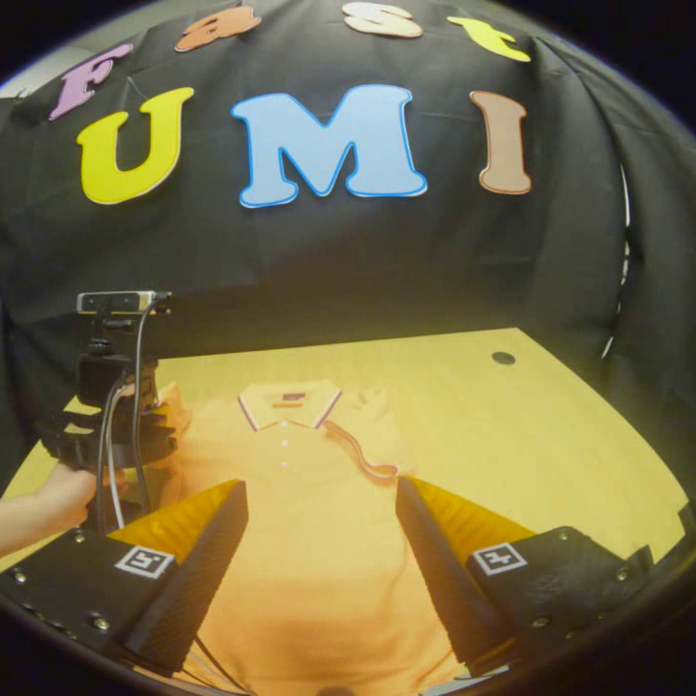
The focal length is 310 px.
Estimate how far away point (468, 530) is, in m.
0.09
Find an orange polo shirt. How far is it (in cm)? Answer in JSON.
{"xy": [322, 452], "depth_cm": 40.2}
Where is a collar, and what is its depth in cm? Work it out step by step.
Pixel: (296, 402)
Opposite edges: (242, 409), (336, 402)
Span in the image = √((336 - 242)² + (409 - 402)²) = 94 px
Physical span ≈ 15.3 cm
Depth = focal length · physical span / span in the image = 310 · 15.3 / 94 = 50.5 cm
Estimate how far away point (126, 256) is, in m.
0.53
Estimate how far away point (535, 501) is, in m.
0.28
